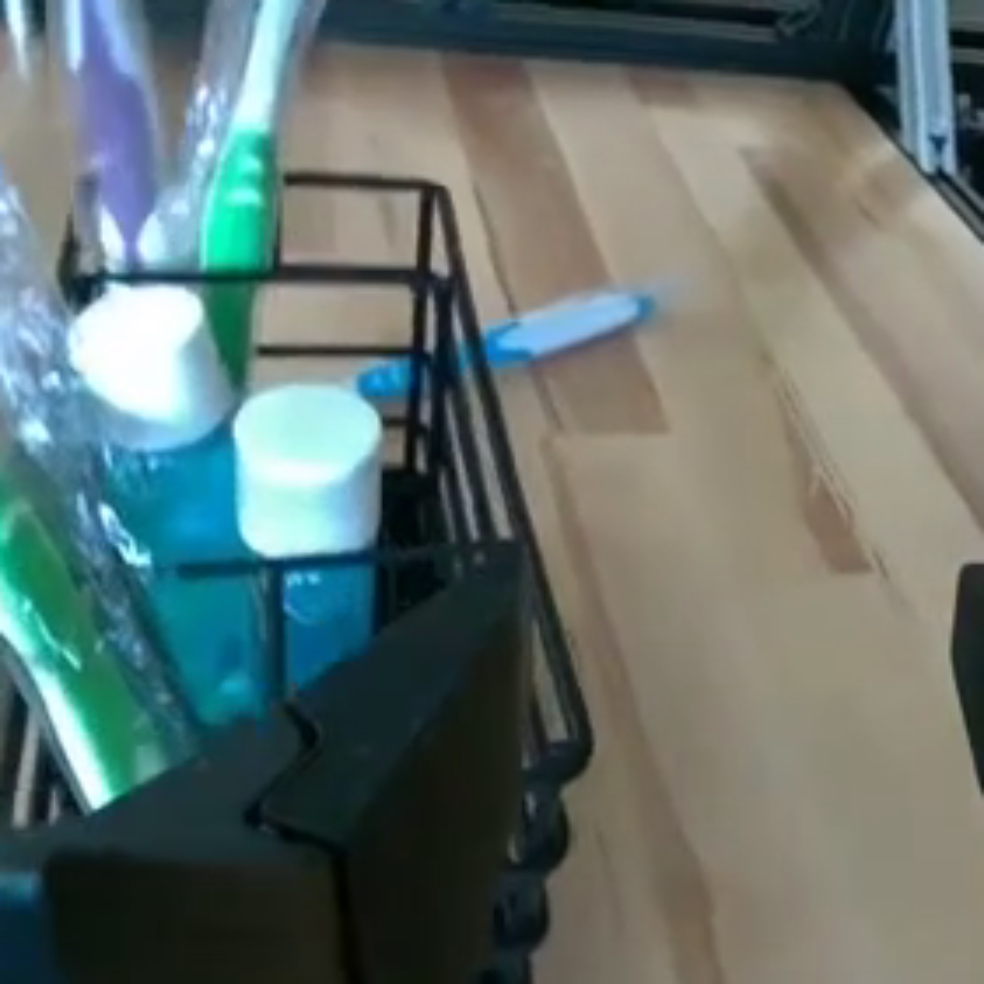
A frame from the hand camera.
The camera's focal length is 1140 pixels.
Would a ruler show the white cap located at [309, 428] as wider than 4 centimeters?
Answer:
no
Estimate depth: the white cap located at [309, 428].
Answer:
17.7 centimeters
